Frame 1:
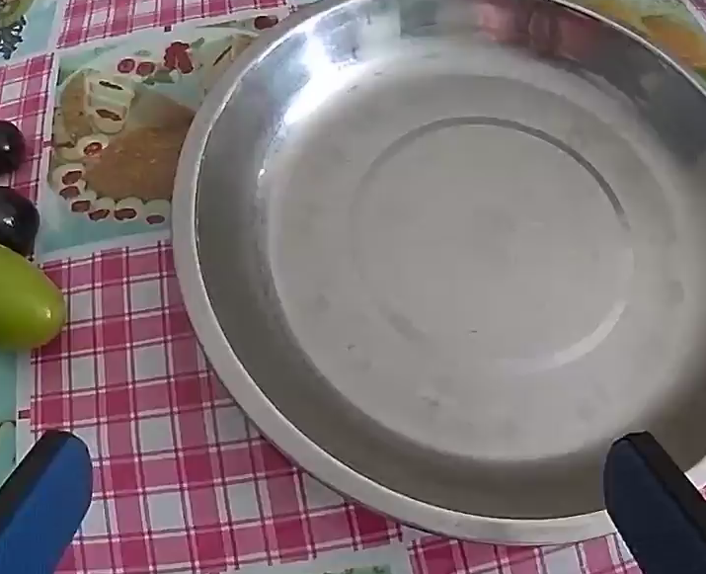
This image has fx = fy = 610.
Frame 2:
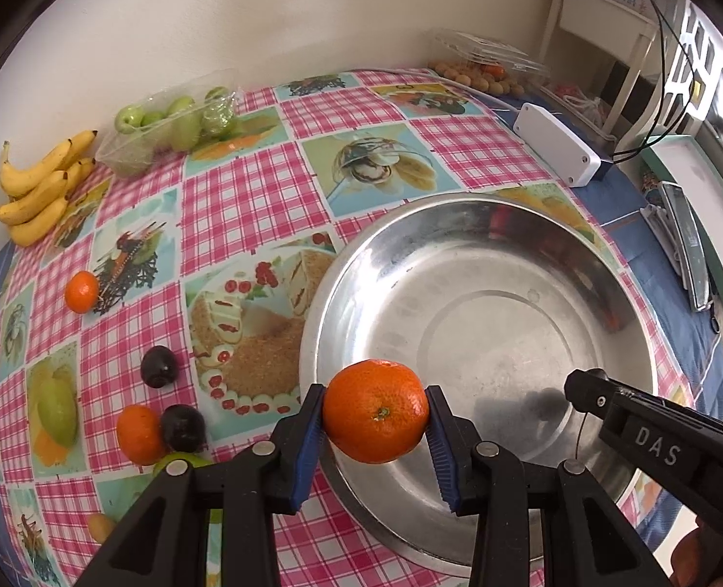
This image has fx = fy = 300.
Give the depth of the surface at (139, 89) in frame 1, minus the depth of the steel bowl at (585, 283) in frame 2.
7.8 centimeters

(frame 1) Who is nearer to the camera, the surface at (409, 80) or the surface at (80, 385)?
The surface at (80, 385)

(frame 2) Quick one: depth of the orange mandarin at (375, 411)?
Roughly 9.1 centimeters

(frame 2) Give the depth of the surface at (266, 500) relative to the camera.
Roughly 6.2 centimeters

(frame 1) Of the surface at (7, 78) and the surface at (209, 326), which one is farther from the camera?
The surface at (7, 78)

